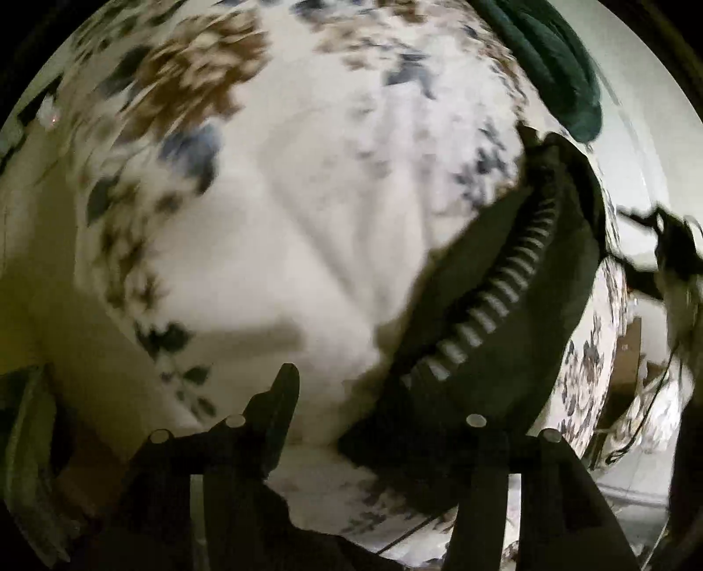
Need the farther of the spot at x=177, y=334 and the flowery bed sheet @ x=308, y=211 from the camera.
Answer:
Probably the flowery bed sheet @ x=308, y=211.
Is it the spot at x=251, y=162 or the spot at x=151, y=278 that's farther from the camera?
Answer:
It would be the spot at x=251, y=162.
What's the distance from my viewpoint to the spot at x=233, y=204? I need it in millimetres.
Answer:
The depth is 135 mm.
distance from camera to the spot at x=377, y=314? I need it in millimetres.
Answer:
Roughly 174 mm.
Give an estimate of the distance between the spot at x=233, y=204 and the flowery bed sheet @ x=308, y=211. I need it in millimetres.
Answer:
I'd say 46 mm.
Find the distance between the spot at x=323, y=309 and the camera. I need it in millimetres.
Answer:
Around 158 mm.
